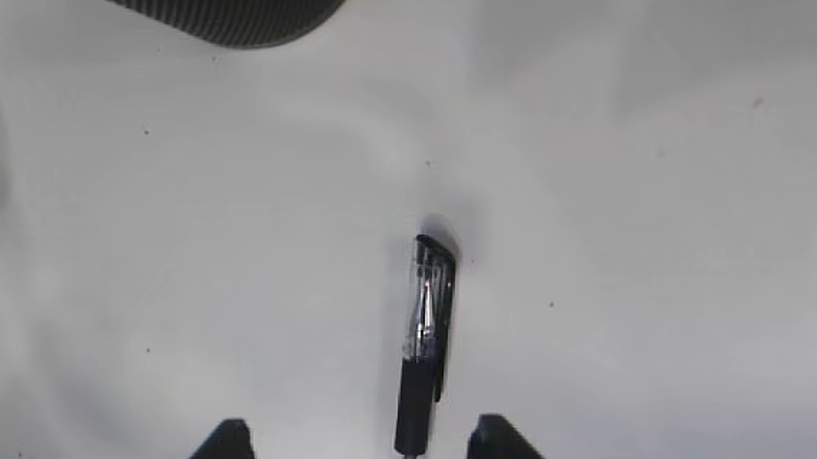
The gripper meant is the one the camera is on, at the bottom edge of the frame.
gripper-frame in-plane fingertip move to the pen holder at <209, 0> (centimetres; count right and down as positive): -3.1, -6.7
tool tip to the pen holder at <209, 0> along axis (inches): 3.0
